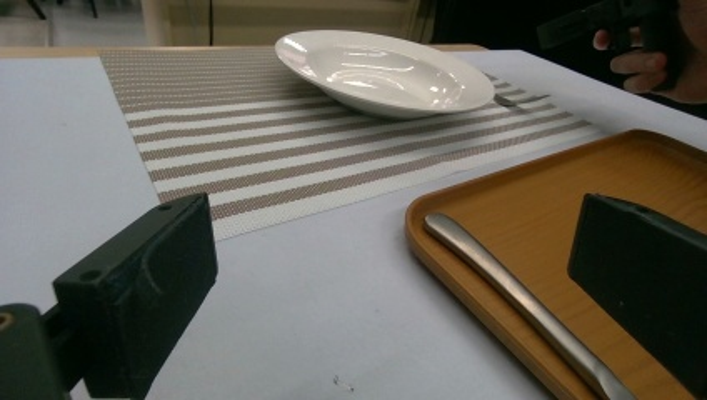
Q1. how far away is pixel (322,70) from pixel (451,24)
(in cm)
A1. Going straight from pixel (451,24) to pixel (322,70) covers 141.4 centimeters.

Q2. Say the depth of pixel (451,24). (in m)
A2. Pixel (451,24) lies at roughly 1.548 meters from the camera.

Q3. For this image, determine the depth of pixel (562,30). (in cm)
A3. Pixel (562,30) lies at roughly 35.6 centimeters from the camera.

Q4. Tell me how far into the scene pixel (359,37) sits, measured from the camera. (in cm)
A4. Pixel (359,37) has a depth from the camera of 42.2 centimeters.

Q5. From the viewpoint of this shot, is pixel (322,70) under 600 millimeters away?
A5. Yes.

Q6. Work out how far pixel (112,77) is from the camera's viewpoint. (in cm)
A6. The z-distance from the camera to pixel (112,77) is 30.6 centimeters.

